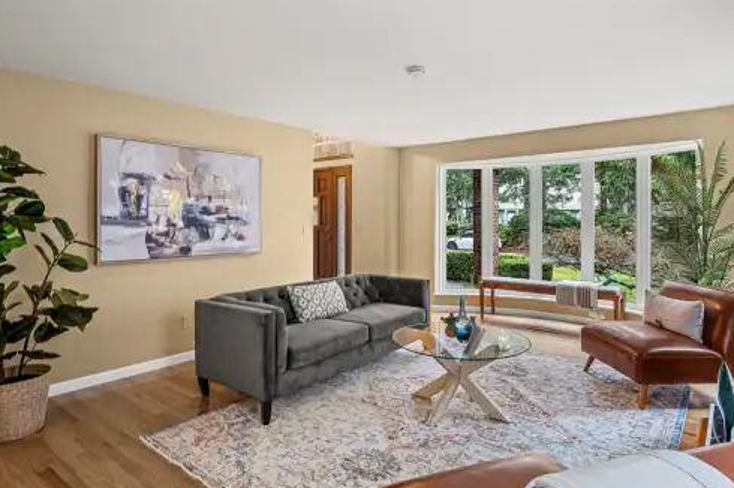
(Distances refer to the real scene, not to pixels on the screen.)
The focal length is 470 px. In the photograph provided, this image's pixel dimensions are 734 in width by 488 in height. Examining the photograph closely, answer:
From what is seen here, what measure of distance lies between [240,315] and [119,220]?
1554mm

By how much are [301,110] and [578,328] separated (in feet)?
13.2

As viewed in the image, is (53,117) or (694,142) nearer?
(53,117)

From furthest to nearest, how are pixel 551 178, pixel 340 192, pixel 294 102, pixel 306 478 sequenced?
pixel 340 192 > pixel 551 178 > pixel 294 102 > pixel 306 478

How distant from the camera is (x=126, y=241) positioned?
12.9ft

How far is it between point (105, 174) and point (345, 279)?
228 centimetres

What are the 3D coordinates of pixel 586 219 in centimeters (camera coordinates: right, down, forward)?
(269, -31, 575)

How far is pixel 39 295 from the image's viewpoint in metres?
3.09

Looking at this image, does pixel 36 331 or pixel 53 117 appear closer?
pixel 36 331

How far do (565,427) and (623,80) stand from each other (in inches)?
102

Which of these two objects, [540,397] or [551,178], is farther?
[551,178]

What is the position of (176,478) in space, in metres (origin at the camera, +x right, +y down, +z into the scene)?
(-0.97, 1.19, 2.46)

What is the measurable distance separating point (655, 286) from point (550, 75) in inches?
121

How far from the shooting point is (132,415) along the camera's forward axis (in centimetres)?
322

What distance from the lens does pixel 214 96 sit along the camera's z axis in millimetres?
4056

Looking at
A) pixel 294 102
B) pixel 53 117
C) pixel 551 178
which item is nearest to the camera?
pixel 53 117

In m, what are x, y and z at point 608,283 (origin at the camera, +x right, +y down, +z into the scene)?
(2.87, 0.47, 5.58)

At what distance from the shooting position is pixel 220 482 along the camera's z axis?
242 centimetres

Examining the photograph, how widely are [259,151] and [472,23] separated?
3.00 meters

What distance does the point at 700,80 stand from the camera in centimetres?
360

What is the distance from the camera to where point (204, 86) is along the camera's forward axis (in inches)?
148

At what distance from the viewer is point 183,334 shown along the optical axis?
4430mm

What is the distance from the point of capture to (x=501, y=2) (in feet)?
7.59
